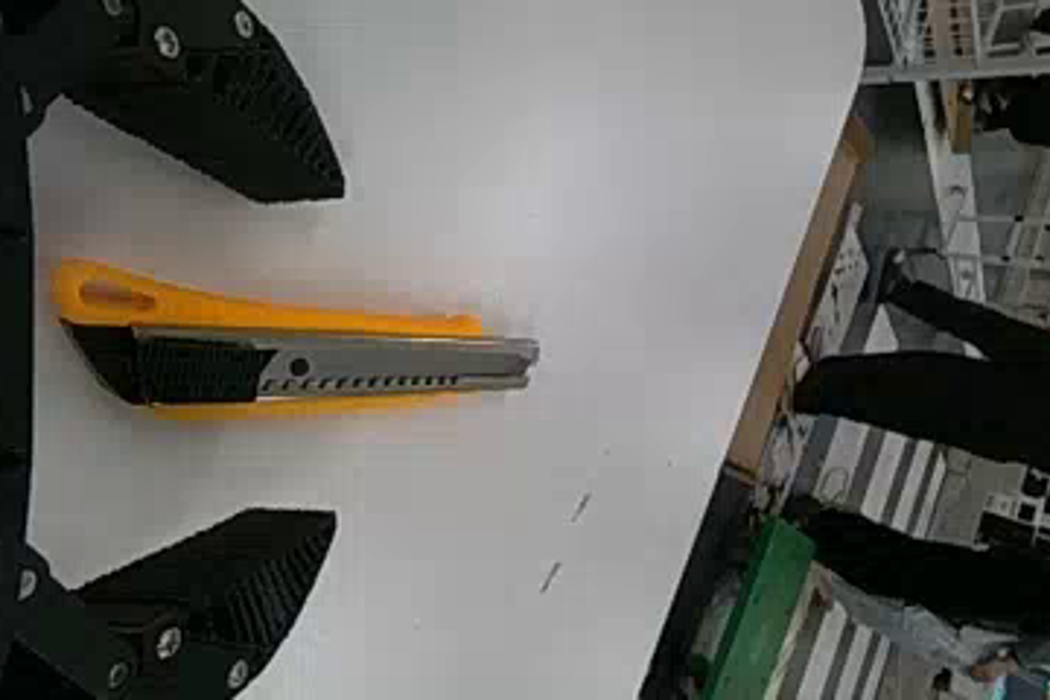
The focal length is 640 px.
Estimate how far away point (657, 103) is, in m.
0.298
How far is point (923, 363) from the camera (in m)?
2.308
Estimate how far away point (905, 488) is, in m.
4.530
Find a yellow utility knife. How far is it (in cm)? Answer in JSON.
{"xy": [205, 357], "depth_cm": 15.4}
